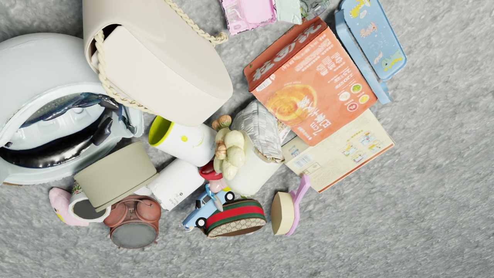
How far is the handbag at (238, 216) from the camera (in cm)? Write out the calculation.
Opposite edges: (201, 229), (265, 218)
Physical span ≈ 16.3 cm
Apparent span = √((265 - 201)² + (229 - 218)²) = 65 px
Focal length ≈ 350 px
Depth = focal length · physical span / apparent span = 350 · 16.3 / 65 = 87.8 cm
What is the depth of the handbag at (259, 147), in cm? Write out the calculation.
Opposite edges: (285, 125), (229, 187)
Physical span ≈ 15.1 cm
Apparent span = √((285 - 229)² + (187 - 125)²) = 84 px
Depth = focal length · physical span / apparent span = 350 · 15.1 / 84 = 62.9 cm
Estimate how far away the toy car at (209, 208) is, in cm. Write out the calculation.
Opposite edges: (183, 226), (228, 188)
Physical span ≈ 13.2 cm
Apparent span = √((228 - 183)² + (226 - 188)²) = 59 px
Depth = focal length · physical span / apparent span = 350 · 13.2 / 59 = 78.3 cm
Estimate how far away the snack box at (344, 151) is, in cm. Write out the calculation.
Opposite edges: (292, 171), (376, 117)
Physical span ≈ 22.1 cm
Apparent span = √((376 - 292)² + (171 - 117)²) = 100 px
Depth = focal length · physical span / apparent span = 350 · 22.1 / 100 = 77.4 cm
